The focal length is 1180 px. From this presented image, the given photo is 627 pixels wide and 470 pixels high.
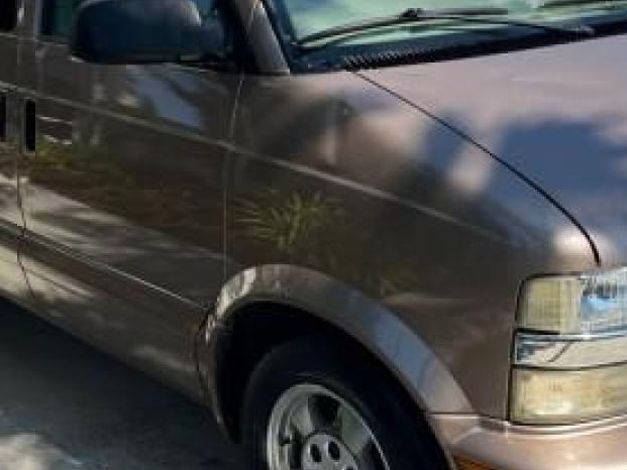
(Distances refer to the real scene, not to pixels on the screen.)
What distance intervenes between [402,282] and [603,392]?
0.49 m

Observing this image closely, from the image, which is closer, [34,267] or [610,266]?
[610,266]

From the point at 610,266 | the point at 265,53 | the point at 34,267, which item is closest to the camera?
the point at 610,266

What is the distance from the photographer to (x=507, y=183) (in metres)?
2.48

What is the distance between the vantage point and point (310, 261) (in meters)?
2.81

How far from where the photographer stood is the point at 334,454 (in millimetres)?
3010

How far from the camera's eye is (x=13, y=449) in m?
4.12

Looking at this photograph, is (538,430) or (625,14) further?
(625,14)

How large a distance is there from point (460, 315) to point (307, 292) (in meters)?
0.45

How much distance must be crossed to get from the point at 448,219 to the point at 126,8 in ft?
3.30

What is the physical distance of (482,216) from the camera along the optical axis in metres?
2.45

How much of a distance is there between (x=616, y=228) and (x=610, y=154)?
0.24m

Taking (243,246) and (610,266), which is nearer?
(610,266)

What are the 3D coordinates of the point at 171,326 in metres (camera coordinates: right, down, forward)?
(-0.40, 0.26, 3.39)

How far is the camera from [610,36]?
10.6 ft

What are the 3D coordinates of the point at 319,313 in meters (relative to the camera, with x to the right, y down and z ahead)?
(0.02, 0.18, 2.76)

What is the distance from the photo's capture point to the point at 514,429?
2.47m

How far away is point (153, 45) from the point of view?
9.68 feet

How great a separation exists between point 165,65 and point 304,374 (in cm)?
94

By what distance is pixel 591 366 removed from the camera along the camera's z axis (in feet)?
7.98

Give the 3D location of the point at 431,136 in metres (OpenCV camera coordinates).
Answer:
(0.26, -0.22, 2.62)

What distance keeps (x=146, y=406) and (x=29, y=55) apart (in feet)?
4.56

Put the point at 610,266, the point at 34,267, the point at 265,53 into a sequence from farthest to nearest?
the point at 34,267
the point at 265,53
the point at 610,266
